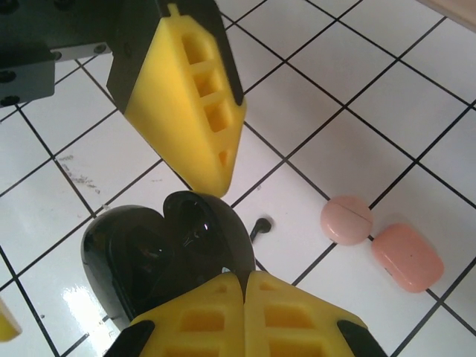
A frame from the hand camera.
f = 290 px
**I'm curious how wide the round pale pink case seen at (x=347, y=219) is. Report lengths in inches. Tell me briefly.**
1.9 inches or so.

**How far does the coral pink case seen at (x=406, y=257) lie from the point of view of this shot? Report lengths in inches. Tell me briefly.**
Looks like 10.4 inches.

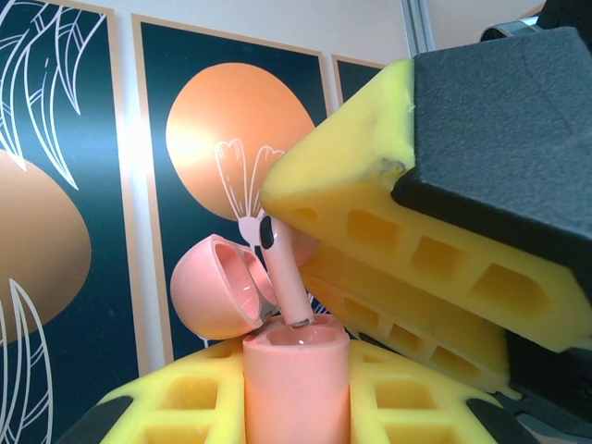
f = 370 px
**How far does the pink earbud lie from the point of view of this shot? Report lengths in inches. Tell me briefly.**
Looks like 3.0 inches.

